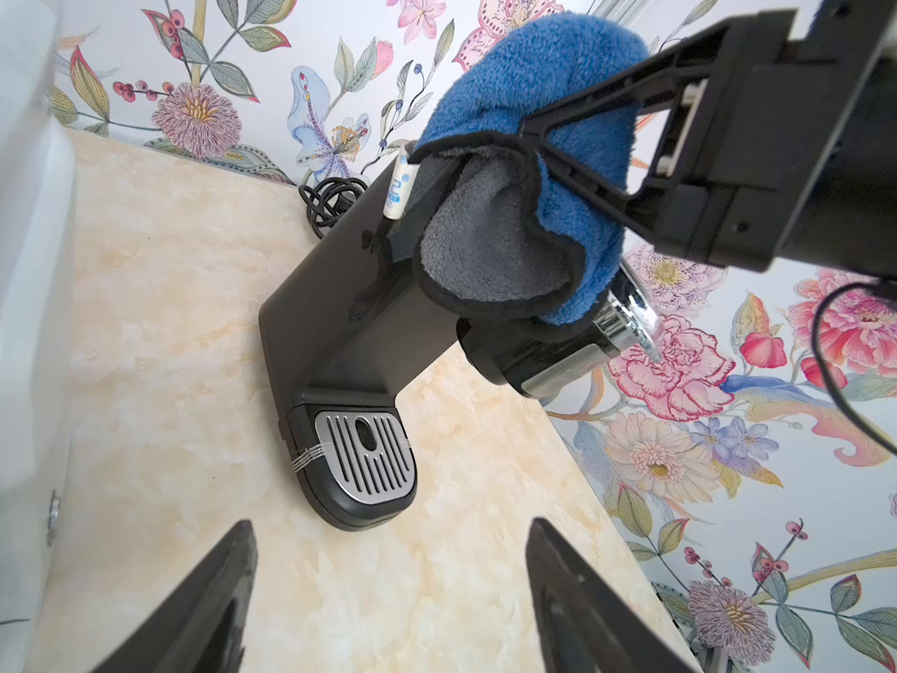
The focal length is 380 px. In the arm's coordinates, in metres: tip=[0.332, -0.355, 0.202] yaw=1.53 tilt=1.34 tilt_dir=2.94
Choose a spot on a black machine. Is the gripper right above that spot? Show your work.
Black machine: pixel (345, 303)
Spot straight below the gripper: (192, 654)
Error right in the picture ≈ 0.007 m
Error up in the picture ≈ 0.160 m
Picture right, in the arm's axes = (cos(yaw), sin(yaw)) = (cos(1.53), sin(1.53)) = (0.041, 0.999)
Picture up, in the arm's axes = (-sin(yaw), cos(yaw)) = (-0.999, 0.041)
Move = error right × picture right + error up × picture up = 0.007 × (0.041, 0.999) + 0.160 × (-0.999, 0.041) = (-0.160, 0.014) m
Goal = tip + move = (0.332, -0.355) + (-0.160, 0.014) = (0.172, -0.341) m
Length of the move = √((-0.160)² + 0.014²) = 0.161 m
Lined up (within 0.02 m)? 0.161 ≥ 0.02, so no
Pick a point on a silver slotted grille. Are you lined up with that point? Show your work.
Silver slotted grille: pixel (365, 461)
Spot straight below the gripper: (192, 654)
Error right in the picture ≈ 0.072 m
Error up in the picture ≈ 0.106 m
Picture right, in the arm's axes = (cos(yaw), sin(yaw)) = (cos(1.53), sin(1.53)) = (0.041, 0.999)
Picture up, in the arm's axes = (-sin(yaw), cos(yaw)) = (-0.999, 0.041)
Move = error right × picture right + error up × picture up = 0.072 × (0.041, 0.999) + 0.106 × (-0.999, 0.041) = (-0.103, 0.076) m
Goal = tip + move = (0.332, -0.355) + (-0.103, 0.076) = (0.229, -0.279) m
Length of the move = √((-0.103)² + 0.076²) = 0.128 m
Lined up (within 0.02 m)? 0.128 ≥ 0.02, so no
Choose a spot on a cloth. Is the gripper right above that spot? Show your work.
Cloth: pixel (501, 86)
Spot straight below the gripper: (192, 654)
Error right in the picture ≈ 0.003 m
Error up in the picture ≈ 0.149 m
Picture right, in the arm's axes = (cos(yaw), sin(yaw)) = (cos(1.53), sin(1.53)) = (0.041, 0.999)
Picture up, in the arm's axes = (-sin(yaw), cos(yaw)) = (-0.999, 0.041)
Move = error right × picture right + error up × picture up = 0.003 × (0.041, 0.999) + 0.149 × (-0.999, 0.041) = (-0.149, 0.009) m
Goal = tip + move = (0.332, -0.355) + (-0.149, 0.009) = (0.183, -0.346) m
Length of the move = √((-0.149)² + 0.009²) = 0.149 m
Lined up (within 0.02 m)? 0.149 ≥ 0.02, so no
